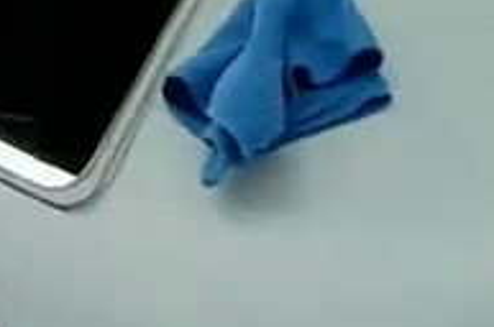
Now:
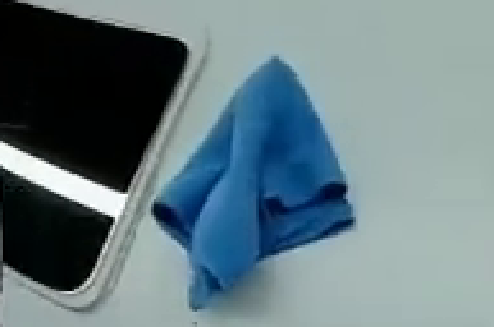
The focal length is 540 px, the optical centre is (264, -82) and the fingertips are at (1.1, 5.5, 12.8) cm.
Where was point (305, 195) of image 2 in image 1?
[335, 67]
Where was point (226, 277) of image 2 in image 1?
[247, 142]
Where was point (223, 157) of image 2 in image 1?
[245, 33]
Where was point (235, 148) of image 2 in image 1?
[257, 19]
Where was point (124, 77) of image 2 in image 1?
out of view
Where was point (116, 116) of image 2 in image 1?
[125, 11]
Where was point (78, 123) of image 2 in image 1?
[83, 21]
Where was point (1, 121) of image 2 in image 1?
[2, 26]
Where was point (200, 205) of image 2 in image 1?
[218, 75]
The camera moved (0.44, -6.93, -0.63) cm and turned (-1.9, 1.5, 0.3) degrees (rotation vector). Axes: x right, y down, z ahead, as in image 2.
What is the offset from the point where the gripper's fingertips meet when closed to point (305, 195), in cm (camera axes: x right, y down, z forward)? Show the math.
Same point in image 1: (335, 67)
Lens distortion: too large to triangulate
Estimated depth ≈ 22.0 cm
Right of the camera ≈ 1.9 cm
Down from the camera ≈ 12.5 cm
Offset = (right, down, depth) − fingertips = (1.9, 12.5, 22.0) − (1.1, 5.5, 12.8) = (0.8, 7.0, 9.2) cm
Would closing now pinch that exact spot? no
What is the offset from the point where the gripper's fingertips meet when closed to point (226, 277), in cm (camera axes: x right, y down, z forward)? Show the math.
Same point in image 1: (247, 142)
Lens distortion: too large to triangulate
Estimated depth ≈ 17.8 cm
Right of the camera ≈ -1.5 cm
Down from the camera ≈ 14.2 cm
Offset = (right, down, depth) − fingertips = (-1.5, 14.2, 17.8) − (1.1, 5.5, 12.8) = (-2.6, 8.7, 5.0) cm
Would closing now pinch that exact spot? no
